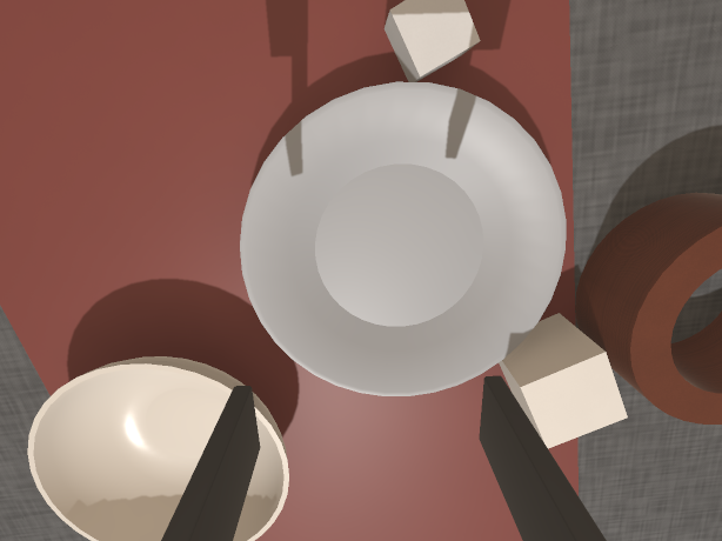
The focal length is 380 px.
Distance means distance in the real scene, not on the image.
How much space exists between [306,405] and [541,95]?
22.4 centimetres

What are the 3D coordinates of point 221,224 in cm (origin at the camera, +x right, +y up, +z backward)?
(-7.7, 2.5, -20.9)

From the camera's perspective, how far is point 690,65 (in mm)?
190

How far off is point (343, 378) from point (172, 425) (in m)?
0.122

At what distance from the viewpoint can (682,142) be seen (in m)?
0.202

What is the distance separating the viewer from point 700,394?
7.71 inches

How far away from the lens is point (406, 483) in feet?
0.897

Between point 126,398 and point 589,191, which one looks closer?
point 589,191

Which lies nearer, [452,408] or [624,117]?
[624,117]

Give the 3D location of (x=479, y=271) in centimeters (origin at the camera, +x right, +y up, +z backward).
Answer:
(6.7, -0.1, -21.8)

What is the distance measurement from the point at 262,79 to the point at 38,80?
4.29 inches

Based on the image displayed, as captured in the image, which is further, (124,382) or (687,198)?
(124,382)

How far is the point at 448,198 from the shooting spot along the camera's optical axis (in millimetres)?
204

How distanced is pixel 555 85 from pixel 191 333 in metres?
0.242

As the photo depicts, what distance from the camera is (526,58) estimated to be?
0.187 m

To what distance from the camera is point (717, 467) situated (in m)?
0.276

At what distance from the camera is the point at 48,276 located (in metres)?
0.216
